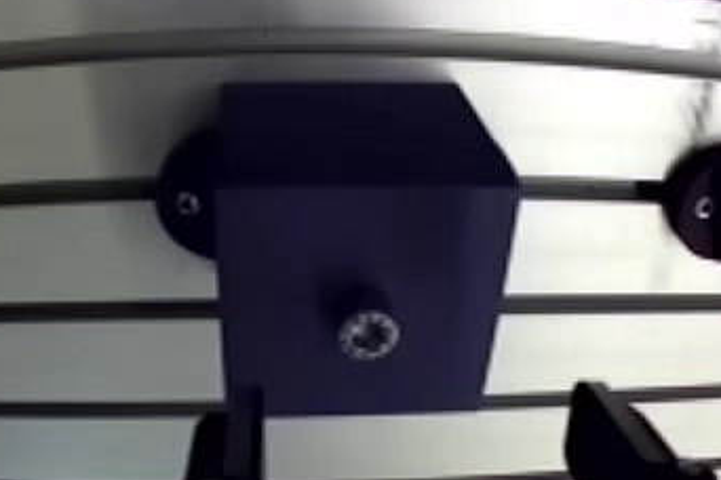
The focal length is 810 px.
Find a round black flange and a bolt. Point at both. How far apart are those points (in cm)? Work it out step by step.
Round black flange: at (192, 163), depth ≈ 24.8 cm
Bolt: at (369, 333), depth ≈ 20.8 cm
Difference across the image ≈ 7.3 cm
Depth difference = 24.8 - 20.8 = 4.0 cm
Total distance = √(difference across the image² + depth difference²) = √(7.3² + 4.0²) = 8.3 cm
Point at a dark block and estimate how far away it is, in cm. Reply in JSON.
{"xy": [369, 184], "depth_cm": 19.0}
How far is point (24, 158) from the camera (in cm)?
25.5
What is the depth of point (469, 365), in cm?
22.1
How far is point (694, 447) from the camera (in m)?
0.350
